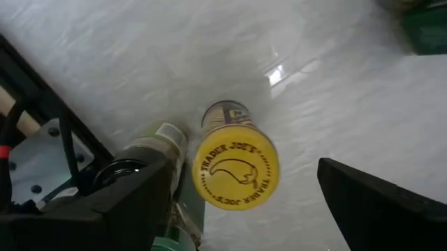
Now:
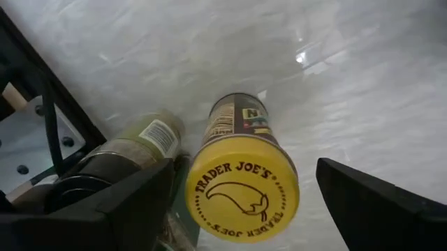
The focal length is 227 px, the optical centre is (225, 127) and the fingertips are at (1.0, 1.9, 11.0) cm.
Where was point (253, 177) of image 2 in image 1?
[243, 153]
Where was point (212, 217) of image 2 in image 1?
[216, 190]
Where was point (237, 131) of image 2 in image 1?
[228, 123]
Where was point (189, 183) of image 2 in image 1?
[196, 164]
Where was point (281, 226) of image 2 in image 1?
[270, 190]
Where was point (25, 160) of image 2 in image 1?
[38, 180]
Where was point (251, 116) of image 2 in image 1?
[236, 115]
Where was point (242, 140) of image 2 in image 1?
[232, 128]
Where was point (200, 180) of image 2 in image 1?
[204, 161]
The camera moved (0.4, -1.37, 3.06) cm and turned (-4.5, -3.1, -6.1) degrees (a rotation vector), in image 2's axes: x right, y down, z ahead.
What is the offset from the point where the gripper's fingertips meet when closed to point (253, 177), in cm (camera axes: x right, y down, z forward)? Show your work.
Same point in image 1: (243, 153)
Lens distortion: small
Without the rotation = (243, 153) rotated by (4.5, 3.1, 6.1) degrees = (253, 138)
Parallax in y = 138 − 177 = -39 px
Pixels from centre = 138 − 127 = 11 px
Depth = (focal length × move down − pixels from centre × move ahead) ÷ parallax = (227 × (-1.37) − 11 × 3.06) ÷ (-39) = (-310.99 − 33.66) ÷ (-39) = -344.65 ÷ (-39) = 8.8 cm
Right of the camera = (x − centre x) × depth ÷ focal length = (253 − 225) × 8.8 ÷ 227 = 1.1 cm
Down from the camera = (y − centre y) × depth ÷ focal length = (177 − 127) × 8.8 ÷ 227 = 1.9 cm
From the fingertips = (right, down, depth) − fingertips = (1.1, 1.9, 8.8) − (1.0, 1.9, 11.0) = (0.1, 0.0, -2.2) cm
Between the fingers? yes
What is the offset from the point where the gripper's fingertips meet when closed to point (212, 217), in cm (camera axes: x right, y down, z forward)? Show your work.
Same point in image 1: (216, 190)
Lens distortion: small
Without the rotation = (216, 190) rotated by (4.5, 3.1, 6.1) degrees = (223, 170)
Parallax in y = 170 − 217 = -47 px
Pixels from centre = 170 − 127 = 43 px
Depth = (focal length × move down − pixels from centre × move ahead) ÷ parallax = (227 × (-1.37) − 43 × 3.06) ÷ (-47) = (-310.99 − 131.58) ÷ (-47) = -442.57 ÷ (-47) = 9.4 cm
Right of the camera = (x − centre x) × depth ÷ focal length = (212 − 225) × 9.4 ÷ 227 = -0.5 cm
Down from the camera = (y − centre y) × depth ÷ focal length = (217 − 127) × 9.4 ÷ 227 = 3.7 cm
From the fingertips = (right, down, depth) − fingertips = (-0.5, 3.7, 9.4) − (1.0, 1.9, 11.0) = (-1.5, 1.8, -1.6) cm
Between the fingers? maybe
